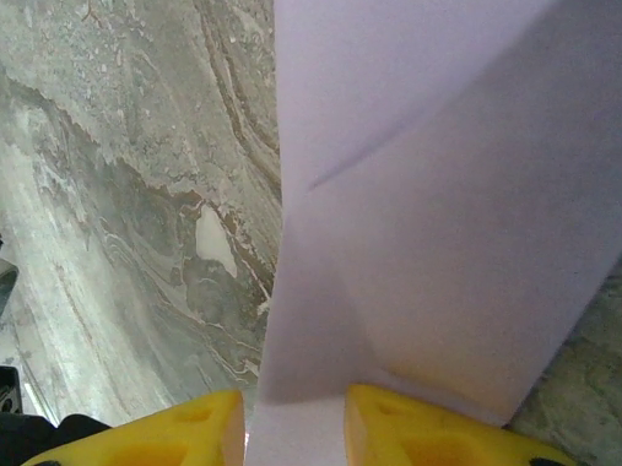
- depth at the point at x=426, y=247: 7cm
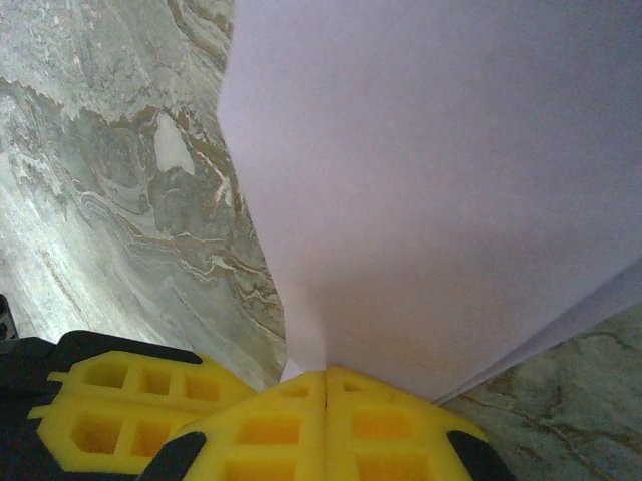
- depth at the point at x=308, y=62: 7cm
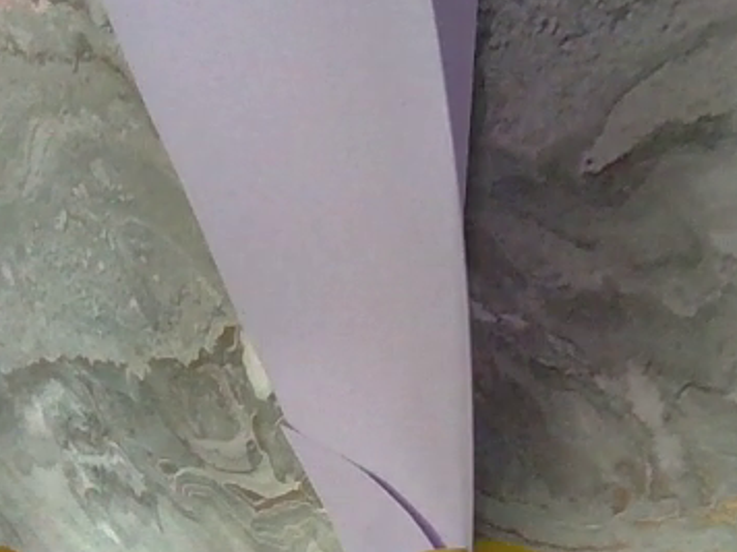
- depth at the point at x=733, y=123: 9cm
